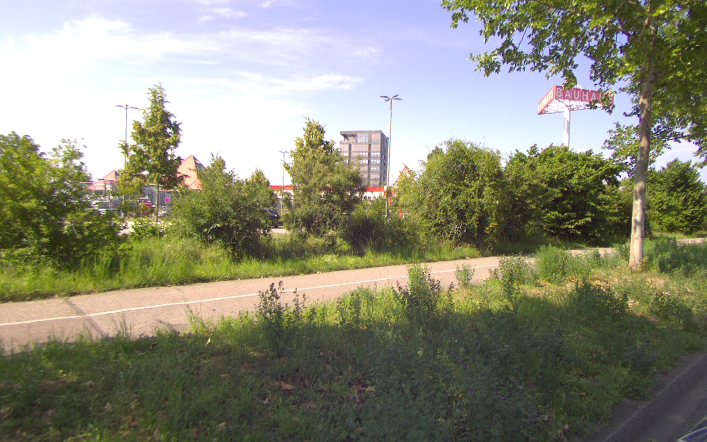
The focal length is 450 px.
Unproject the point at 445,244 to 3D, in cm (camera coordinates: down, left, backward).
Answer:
(81, -335, -1645)

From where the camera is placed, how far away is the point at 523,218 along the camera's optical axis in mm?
21073

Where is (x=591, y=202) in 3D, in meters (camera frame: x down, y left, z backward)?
(-0.88, -11.90, -22.94)

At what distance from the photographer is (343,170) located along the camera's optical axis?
1317cm

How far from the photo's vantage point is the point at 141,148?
668 inches

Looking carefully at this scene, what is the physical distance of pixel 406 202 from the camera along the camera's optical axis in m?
18.0

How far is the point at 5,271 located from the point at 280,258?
18.0 ft

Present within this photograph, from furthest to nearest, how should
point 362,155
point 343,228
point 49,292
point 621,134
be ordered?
point 621,134, point 362,155, point 343,228, point 49,292

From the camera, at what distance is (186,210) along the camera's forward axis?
10871 mm

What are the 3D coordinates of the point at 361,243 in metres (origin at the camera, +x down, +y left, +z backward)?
(0.70, -0.23, -14.35)

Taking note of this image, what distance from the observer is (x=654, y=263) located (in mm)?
10813

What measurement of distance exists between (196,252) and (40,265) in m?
3.30

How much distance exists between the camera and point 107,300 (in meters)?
7.16

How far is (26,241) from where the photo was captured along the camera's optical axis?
8.50m

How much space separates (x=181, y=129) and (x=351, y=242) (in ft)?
28.1

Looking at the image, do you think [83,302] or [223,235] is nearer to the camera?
[83,302]

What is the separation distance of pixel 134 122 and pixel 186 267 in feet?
32.7

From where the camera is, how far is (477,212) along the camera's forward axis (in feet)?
54.4

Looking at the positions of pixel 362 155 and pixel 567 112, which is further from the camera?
pixel 567 112

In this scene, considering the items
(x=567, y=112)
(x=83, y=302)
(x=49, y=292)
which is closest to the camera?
(x=83, y=302)

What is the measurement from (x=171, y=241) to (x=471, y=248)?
33.7ft

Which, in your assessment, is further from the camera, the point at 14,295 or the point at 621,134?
the point at 621,134

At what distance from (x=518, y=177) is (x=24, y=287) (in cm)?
1885
